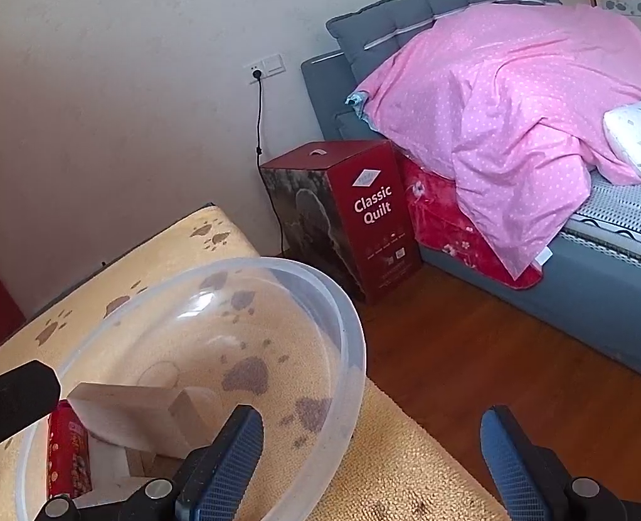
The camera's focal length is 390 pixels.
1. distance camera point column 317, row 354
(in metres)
Somewhere near 0.208 m.
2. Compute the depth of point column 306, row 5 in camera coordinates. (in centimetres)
Depth: 148.9 cm.
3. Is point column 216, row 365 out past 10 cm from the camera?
Yes.
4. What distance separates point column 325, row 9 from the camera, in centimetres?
It's roughly 152.7 cm from the lens.
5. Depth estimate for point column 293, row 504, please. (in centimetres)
About 10.3 cm.
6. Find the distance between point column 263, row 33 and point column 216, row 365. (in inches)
The distance is about 64.4 in.
